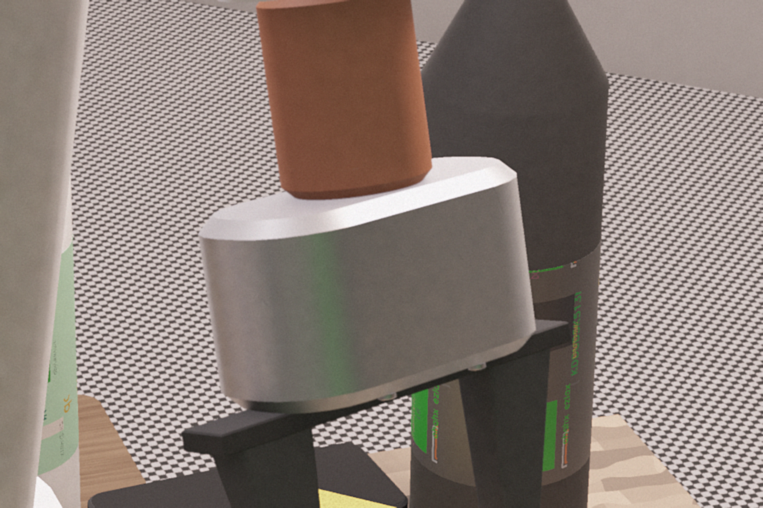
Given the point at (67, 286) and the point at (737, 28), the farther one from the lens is the point at (737, 28).
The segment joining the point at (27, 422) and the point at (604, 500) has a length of 1.7 ft.
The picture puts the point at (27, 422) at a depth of 3.5 ft.
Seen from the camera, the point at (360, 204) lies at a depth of 2.6 ft.
